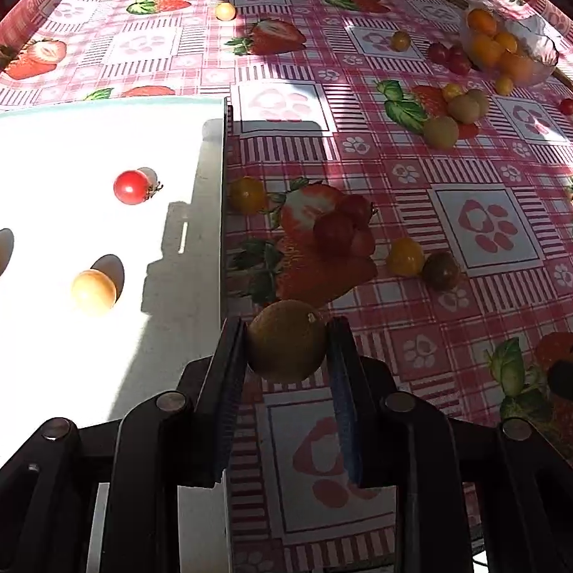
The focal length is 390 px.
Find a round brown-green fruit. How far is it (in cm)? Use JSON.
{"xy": [286, 338], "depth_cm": 10.7}
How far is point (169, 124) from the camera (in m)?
0.240
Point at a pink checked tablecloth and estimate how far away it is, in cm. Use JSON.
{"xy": [471, 215], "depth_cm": 23.7}
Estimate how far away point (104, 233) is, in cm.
20.2
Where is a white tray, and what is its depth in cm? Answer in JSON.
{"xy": [45, 365], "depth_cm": 15.4}
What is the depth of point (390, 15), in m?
0.419
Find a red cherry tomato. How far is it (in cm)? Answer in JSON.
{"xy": [131, 187], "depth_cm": 20.3}
